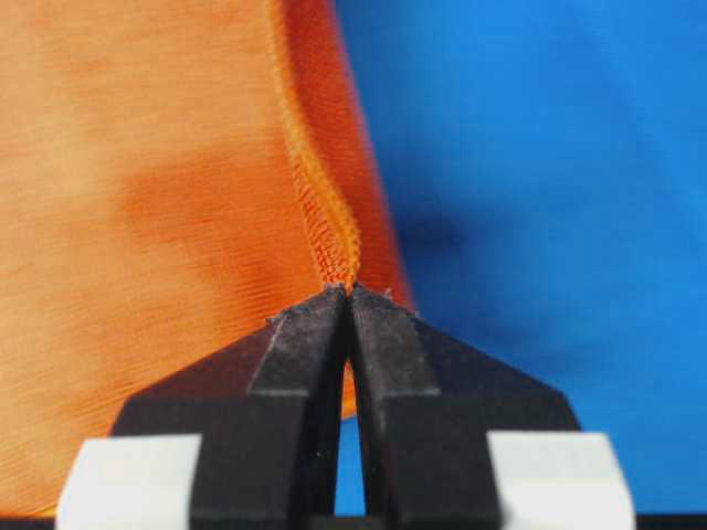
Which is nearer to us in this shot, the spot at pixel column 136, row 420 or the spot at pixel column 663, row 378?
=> Should be the spot at pixel column 136, row 420.
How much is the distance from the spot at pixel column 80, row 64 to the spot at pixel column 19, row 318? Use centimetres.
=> Best guess: 8 centimetres.
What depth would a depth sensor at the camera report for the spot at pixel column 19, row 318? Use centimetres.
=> Depth: 20 centimetres.
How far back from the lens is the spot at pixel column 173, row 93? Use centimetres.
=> Approximately 22 centimetres.
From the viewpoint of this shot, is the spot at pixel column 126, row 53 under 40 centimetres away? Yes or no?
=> yes
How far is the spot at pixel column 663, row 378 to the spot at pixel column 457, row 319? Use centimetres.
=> Estimated: 6 centimetres.
